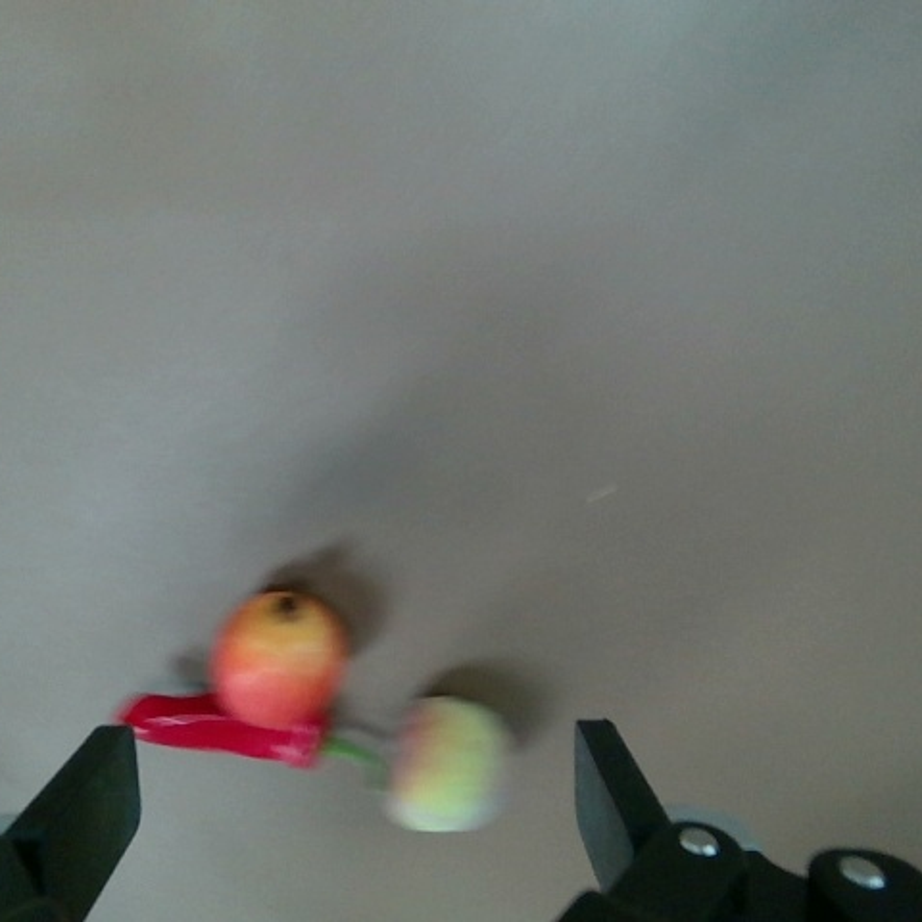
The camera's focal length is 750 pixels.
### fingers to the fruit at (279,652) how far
278mm

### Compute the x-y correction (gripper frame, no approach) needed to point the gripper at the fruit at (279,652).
60mm to the left and 80mm down

